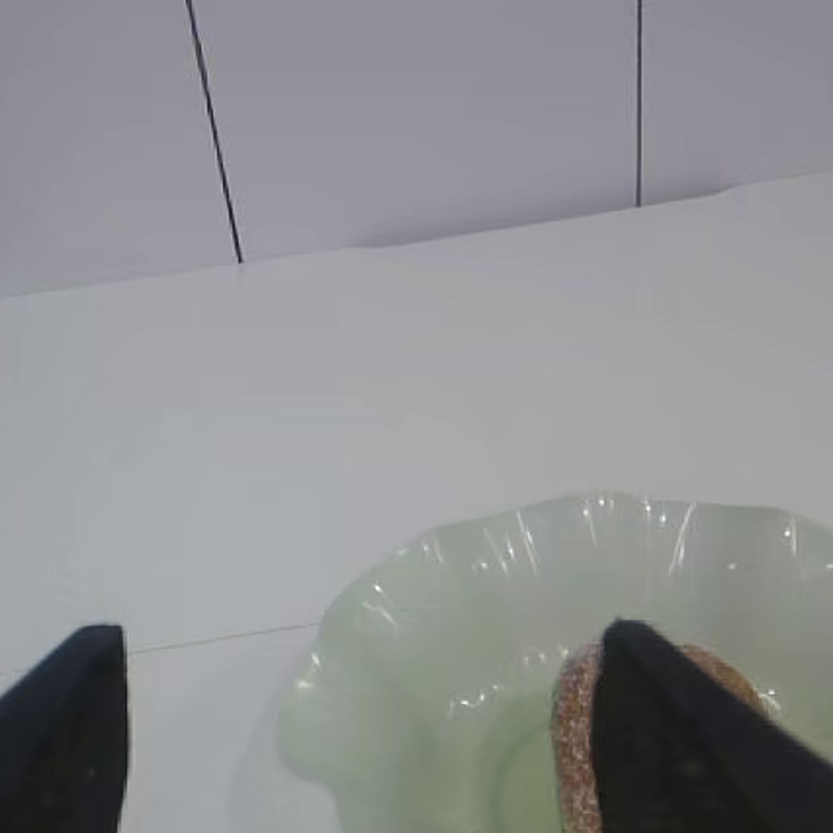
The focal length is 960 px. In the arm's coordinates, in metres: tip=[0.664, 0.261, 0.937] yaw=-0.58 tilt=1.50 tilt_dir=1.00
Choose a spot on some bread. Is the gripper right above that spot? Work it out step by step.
Bread: pixel (571, 702)
Where the gripper would land: below the picture
Gap right in the picture ≈ 0.053 m
Gap up in the picture ≈ 0.127 m
Picture right, in the arm's axes = (cos(yaw), sin(yaw)) = (cos(-0.58), sin(-0.58)) = (0.836, -0.548)
Picture up, in the arm's axes = (-sin(yaw), cos(yaw)) = (0.548, 0.836)
Move = gap right * picture right + gap up * picture up = 0.053 * (0.836, -0.548) + 0.127 * (0.548, 0.836) = (0.114, 0.077) m
Goal = tip + move = (0.664, 0.261) + (0.114, 0.077) = (0.778, 0.338) m
Distance to move = sqrt(0.114^2 + 0.077^2) = 0.138 m
Lined up (within 0.02 m)? 0.138 >= 0.02, so no
